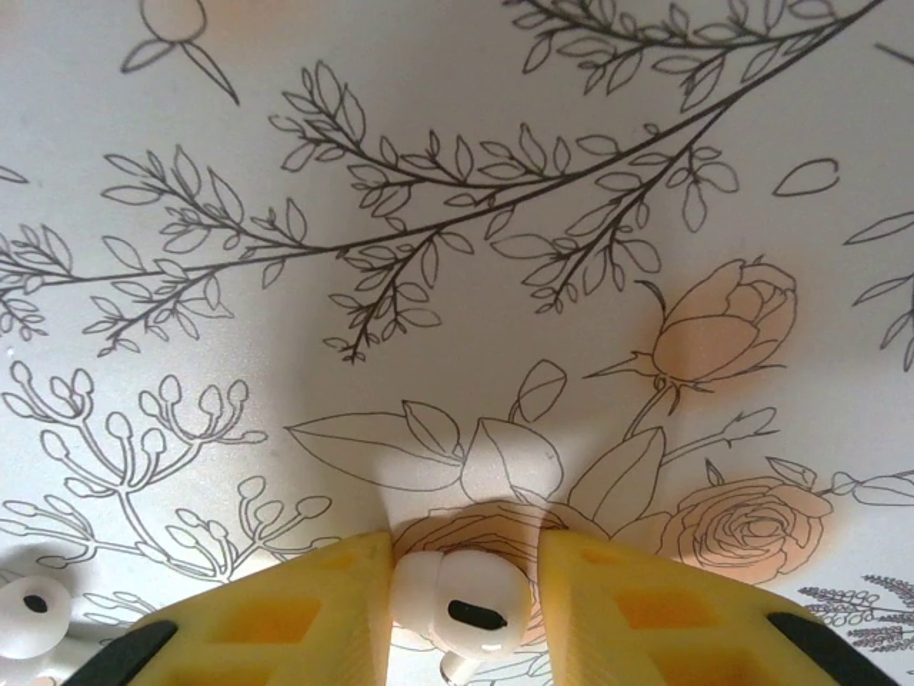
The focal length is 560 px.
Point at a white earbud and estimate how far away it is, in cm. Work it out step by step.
Pixel: (486, 589)
Endpoints: (416, 552), (508, 652)
Size in the image = sqrt((508 - 416)^2 + (652 - 552)^2) = 136 px
True size ≈ 2.1 cm
Distance from the camera = focal length * true size / size in the image = 560 * 2.1 / 136 = 8.6 cm
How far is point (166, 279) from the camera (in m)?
0.069
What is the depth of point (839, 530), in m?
0.089
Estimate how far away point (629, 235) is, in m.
0.066
